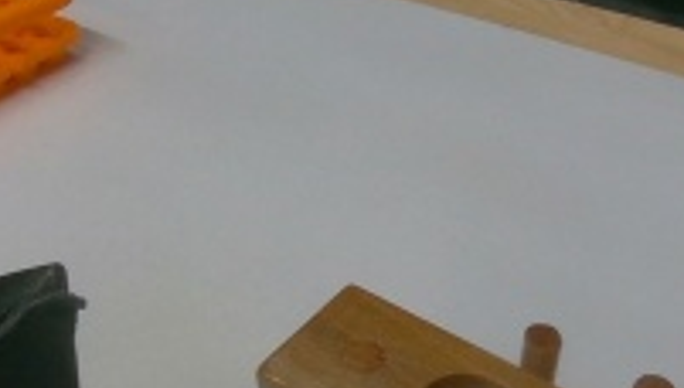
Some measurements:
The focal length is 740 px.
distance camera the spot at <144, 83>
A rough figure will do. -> The spot at <144, 83> sits about 45 centimetres away.
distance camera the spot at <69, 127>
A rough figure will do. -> The spot at <69, 127> sits about 42 centimetres away.
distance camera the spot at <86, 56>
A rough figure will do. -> The spot at <86, 56> sits about 48 centimetres away.
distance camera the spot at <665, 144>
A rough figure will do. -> The spot at <665, 144> sits about 36 centimetres away.
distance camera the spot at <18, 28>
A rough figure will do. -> The spot at <18, 28> sits about 44 centimetres away.
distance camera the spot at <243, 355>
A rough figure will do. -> The spot at <243, 355> sits about 28 centimetres away.
